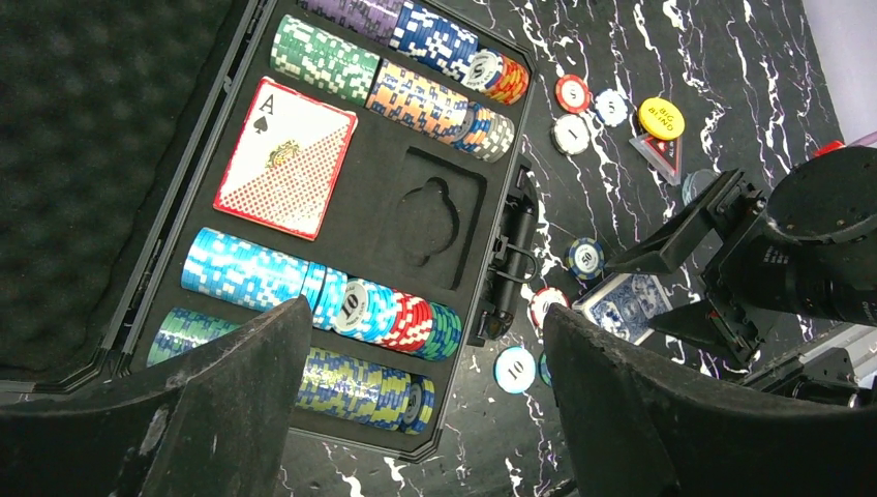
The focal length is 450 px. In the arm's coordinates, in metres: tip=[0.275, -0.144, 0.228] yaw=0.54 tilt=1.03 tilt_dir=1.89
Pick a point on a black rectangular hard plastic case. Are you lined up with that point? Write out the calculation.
Black rectangular hard plastic case: pixel (377, 264)
Going straight down, the gripper lands at: (344, 305)
Error right in the image: about 0.025 m
Error up in the image: about 0.030 m
Image right, in the arm's axes = (cos(yaw), sin(yaw)) = (cos(0.54), sin(0.54)) = (0.858, 0.514)
Image up, in the arm's axes = (-sin(yaw), cos(yaw)) = (-0.514, 0.858)
Move = error right * image right + error up * image up = 0.025 * (0.858, 0.514) + 0.030 * (-0.514, 0.858) = (0.006, 0.039) m
Target = tip + move = (0.275, -0.144) + (0.006, 0.039) = (0.281, -0.105) m
Distance to move = sqrt(0.006^2 + 0.039^2) = 0.039 m
Lined up (within 0.02 m)? 0.039 >= 0.02, so no
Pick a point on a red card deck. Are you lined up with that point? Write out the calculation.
Red card deck: pixel (286, 157)
Going straight down, the gripper lands at: (344, 305)
Error right in the image: about -0.040 m
Error up in the image: about 0.094 m
Image right, in the arm's axes = (cos(yaw), sin(yaw)) = (cos(0.54), sin(0.54)) = (0.858, 0.514)
Image up, in the arm's axes = (-sin(yaw), cos(yaw)) = (-0.514, 0.858)
Move = error right * image right + error up * image up = -0.040 * (0.858, 0.514) + 0.094 * (-0.514, 0.858) = (-0.083, 0.060) m
Target = tip + move = (0.275, -0.144) + (-0.083, 0.060) = (0.192, -0.084) m
Distance to move = sqrt((-0.083)^2 + 0.060^2) = 0.102 m
Lined up (within 0.02 m)? 0.102 >= 0.02, so no
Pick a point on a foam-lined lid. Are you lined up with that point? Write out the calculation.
Foam-lined lid: pixel (94, 124)
Going straight down, the gripper lands at: (344, 305)
Error right in the image: about -0.145 m
Error up in the image: about 0.100 m
Image right, in the arm's axes = (cos(yaw), sin(yaw)) = (cos(0.54), sin(0.54)) = (0.858, 0.514)
Image up, in the arm's axes = (-sin(yaw), cos(yaw)) = (-0.514, 0.858)
Move = error right * image right + error up * image up = -0.145 * (0.858, 0.514) + 0.100 * (-0.514, 0.858) = (-0.176, 0.011) m
Target = tip + move = (0.275, -0.144) + (-0.176, 0.011) = (0.099, -0.133) m
Distance to move = sqrt((-0.176)^2 + 0.011^2) = 0.176 m
Lined up (within 0.02 m)? 0.176 >= 0.02, so no
